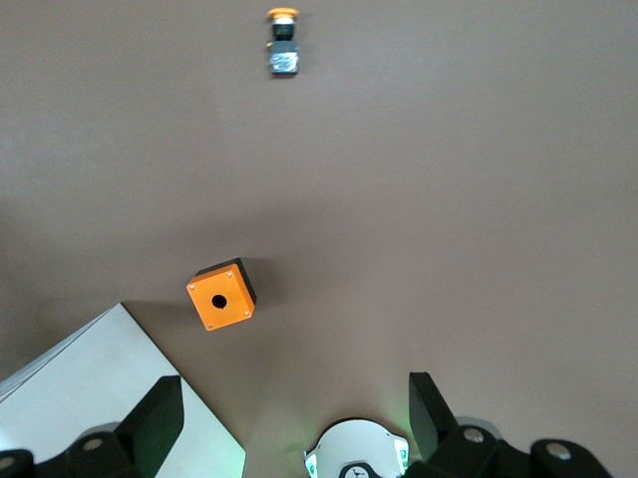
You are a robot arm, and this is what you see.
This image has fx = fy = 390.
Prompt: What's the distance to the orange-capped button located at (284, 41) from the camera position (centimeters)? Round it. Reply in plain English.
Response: As far as I can tell, the orange-capped button located at (284, 41) is 50 centimeters from the camera.

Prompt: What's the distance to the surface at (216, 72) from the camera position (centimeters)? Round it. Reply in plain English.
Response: As far as I can tell, the surface at (216, 72) is 53 centimeters from the camera.

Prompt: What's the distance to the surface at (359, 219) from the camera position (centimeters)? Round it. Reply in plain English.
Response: As far as I can tell, the surface at (359, 219) is 59 centimeters from the camera.

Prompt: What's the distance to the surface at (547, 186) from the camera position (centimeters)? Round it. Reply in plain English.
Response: As far as I can tell, the surface at (547, 186) is 58 centimeters from the camera.

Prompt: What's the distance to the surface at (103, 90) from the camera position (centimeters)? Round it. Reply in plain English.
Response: As far as I can tell, the surface at (103, 90) is 53 centimeters from the camera.

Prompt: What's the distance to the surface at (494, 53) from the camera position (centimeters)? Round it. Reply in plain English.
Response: As far as I can tell, the surface at (494, 53) is 53 centimeters from the camera.

